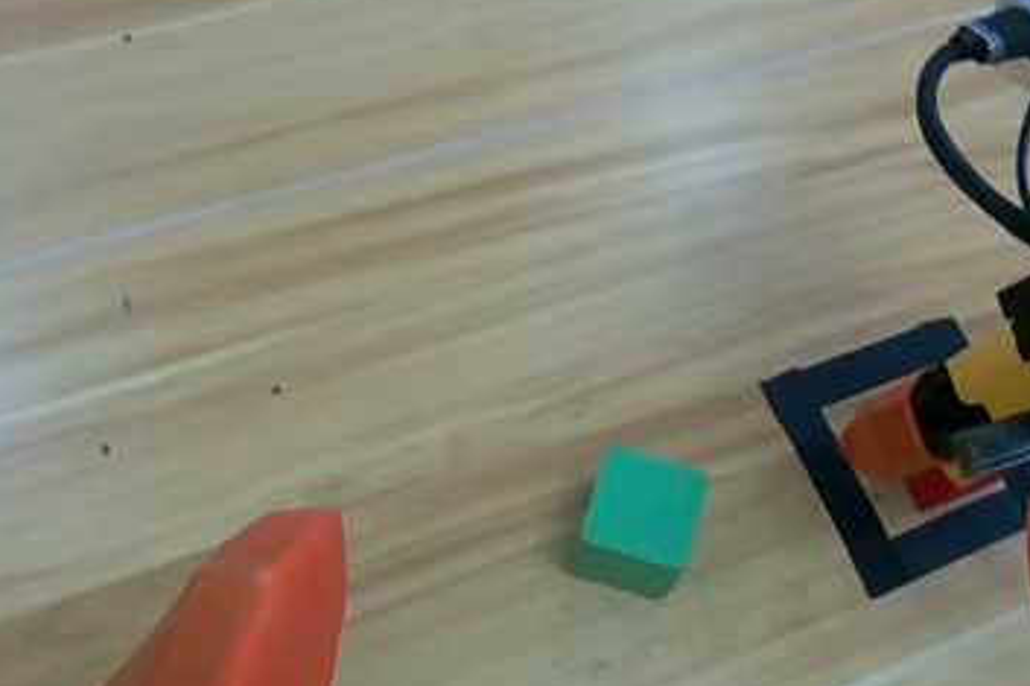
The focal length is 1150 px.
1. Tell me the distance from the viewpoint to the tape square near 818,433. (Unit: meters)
Close to 0.490m.
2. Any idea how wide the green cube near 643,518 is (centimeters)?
4.2cm, roughly.
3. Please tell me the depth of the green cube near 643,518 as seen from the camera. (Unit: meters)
It's 0.418m away.
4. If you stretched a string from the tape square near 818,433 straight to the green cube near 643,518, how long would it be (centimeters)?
Best guess: 10.9cm.
